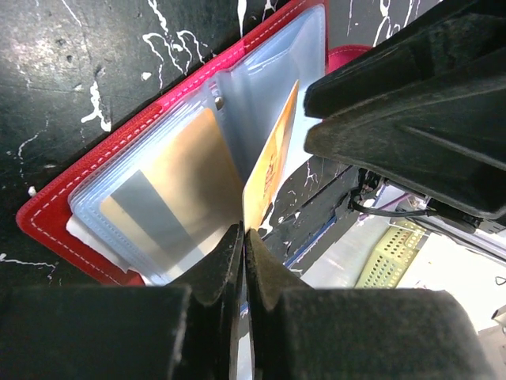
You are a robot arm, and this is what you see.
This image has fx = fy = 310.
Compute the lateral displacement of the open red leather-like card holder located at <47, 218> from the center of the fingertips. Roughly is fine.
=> Approximately 6cm left.
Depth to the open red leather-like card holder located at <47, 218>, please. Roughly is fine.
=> Roughly 9cm from the viewpoint.
